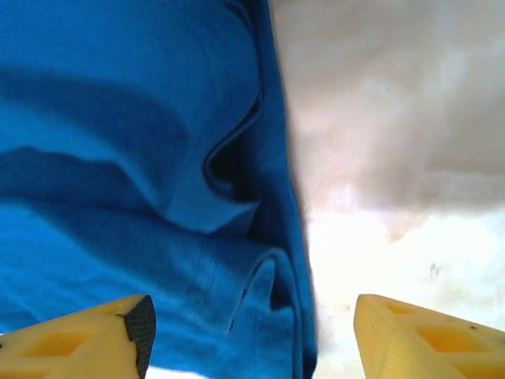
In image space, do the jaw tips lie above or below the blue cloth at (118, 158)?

below

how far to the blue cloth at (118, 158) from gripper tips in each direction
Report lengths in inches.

2.2 inches to the left, 1.2 inches up and 2.0 inches forward

